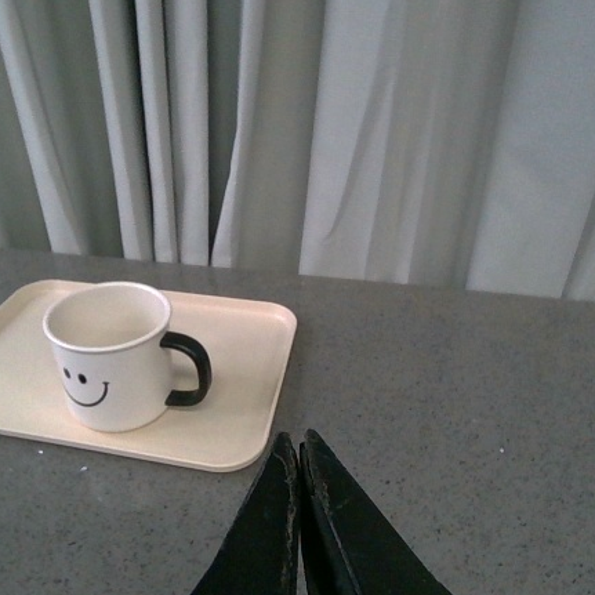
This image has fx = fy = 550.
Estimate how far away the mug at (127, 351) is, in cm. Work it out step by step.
Physical size: about 11.9 cm
Opposite edges: (105, 283), (151, 422)
Size in the image = sqrt((151 - 105)^2 + (422 - 283)^2) = 146 px
Depth = focal length * physical size / size in the image = 550 * 11.9 / 146 = 44.8 cm
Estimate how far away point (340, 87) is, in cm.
49.2
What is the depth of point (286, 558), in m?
0.068
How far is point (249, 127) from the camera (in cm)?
54.3
